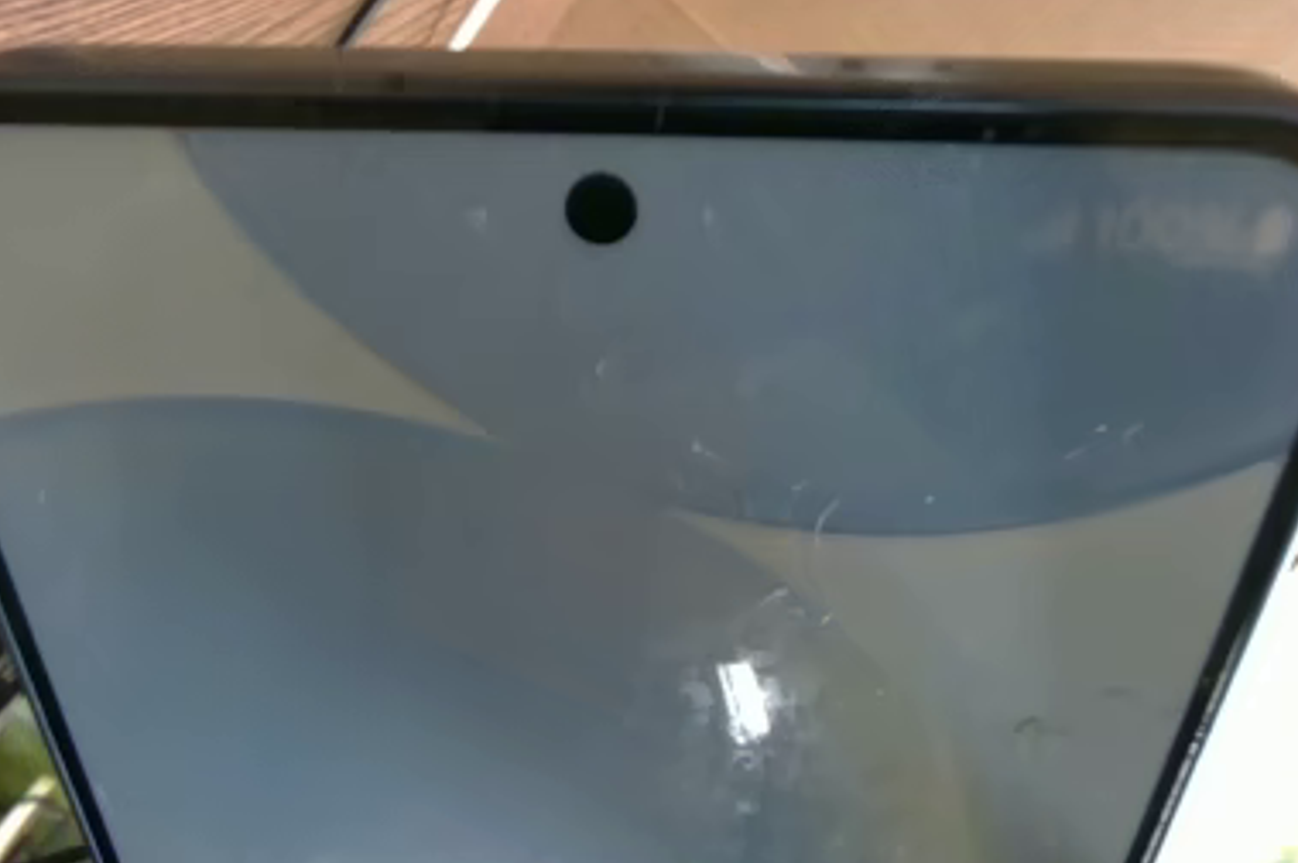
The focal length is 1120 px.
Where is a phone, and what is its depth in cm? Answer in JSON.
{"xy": [628, 450], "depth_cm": 6.0}
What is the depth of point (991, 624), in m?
0.065
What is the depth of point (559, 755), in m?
0.072
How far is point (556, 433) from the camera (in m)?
0.060
